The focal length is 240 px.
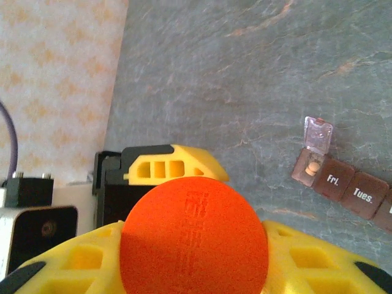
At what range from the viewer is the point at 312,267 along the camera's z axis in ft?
0.211

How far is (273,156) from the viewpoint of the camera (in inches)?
12.21

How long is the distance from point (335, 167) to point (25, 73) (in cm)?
67.7

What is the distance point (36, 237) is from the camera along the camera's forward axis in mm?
122

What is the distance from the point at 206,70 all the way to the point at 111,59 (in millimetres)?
419

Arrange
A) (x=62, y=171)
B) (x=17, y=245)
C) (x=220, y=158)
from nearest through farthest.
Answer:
(x=17, y=245), (x=220, y=158), (x=62, y=171)

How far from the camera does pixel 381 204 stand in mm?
210

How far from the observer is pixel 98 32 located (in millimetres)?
649

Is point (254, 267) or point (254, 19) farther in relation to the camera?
point (254, 19)

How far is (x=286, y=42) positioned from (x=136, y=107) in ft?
1.200

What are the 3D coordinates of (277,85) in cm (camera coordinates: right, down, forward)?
(10.2, -7.7, 30.7)

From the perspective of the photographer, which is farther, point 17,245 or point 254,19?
point 254,19

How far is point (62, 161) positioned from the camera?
2.283 ft

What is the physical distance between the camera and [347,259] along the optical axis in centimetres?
6.5

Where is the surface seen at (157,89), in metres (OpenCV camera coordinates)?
(-0.086, -0.115, 0.498)

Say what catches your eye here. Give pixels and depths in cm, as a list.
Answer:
- pill (312,167): 25.6 cm
- orange cap (194,235): 7.3 cm

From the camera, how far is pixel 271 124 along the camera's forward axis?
313mm

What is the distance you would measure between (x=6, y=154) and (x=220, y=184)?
0.716m
